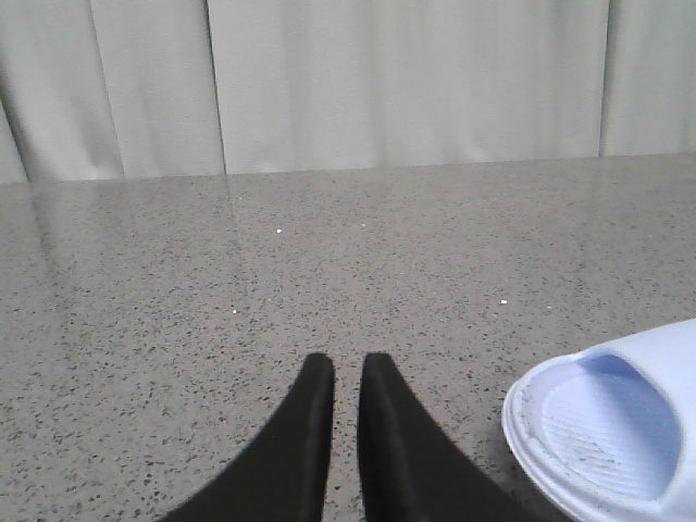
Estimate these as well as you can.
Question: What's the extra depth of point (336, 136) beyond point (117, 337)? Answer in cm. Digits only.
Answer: 29.6

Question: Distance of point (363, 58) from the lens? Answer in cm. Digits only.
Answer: 57.8

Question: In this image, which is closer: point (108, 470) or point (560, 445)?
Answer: point (560, 445)

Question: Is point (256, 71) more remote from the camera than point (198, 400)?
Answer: Yes

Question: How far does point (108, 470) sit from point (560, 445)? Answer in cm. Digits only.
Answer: 17.3

